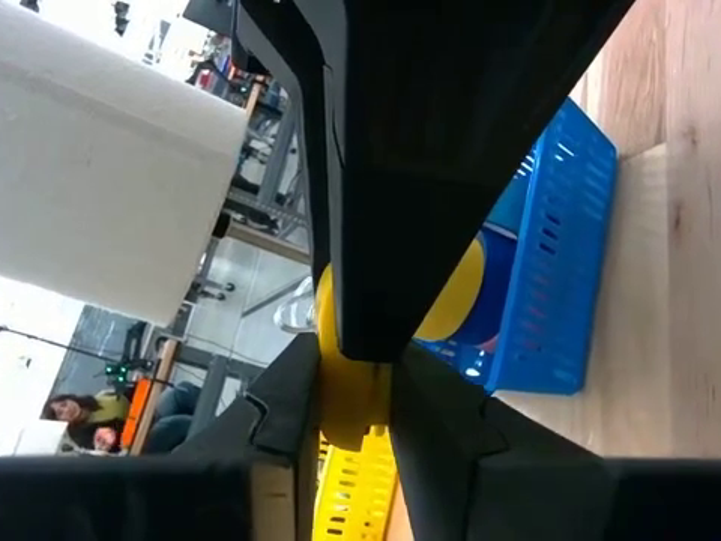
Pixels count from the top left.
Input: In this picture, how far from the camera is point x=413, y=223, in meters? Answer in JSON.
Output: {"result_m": 0.069}
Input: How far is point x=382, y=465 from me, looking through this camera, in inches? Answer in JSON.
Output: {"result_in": 13.0}
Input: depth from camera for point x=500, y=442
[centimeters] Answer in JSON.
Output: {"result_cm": 6.1}
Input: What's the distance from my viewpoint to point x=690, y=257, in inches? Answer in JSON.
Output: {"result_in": 8.2}
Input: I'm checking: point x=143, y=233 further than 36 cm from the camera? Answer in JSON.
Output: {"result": false}
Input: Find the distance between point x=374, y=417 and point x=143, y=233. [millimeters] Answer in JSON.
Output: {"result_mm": 215}
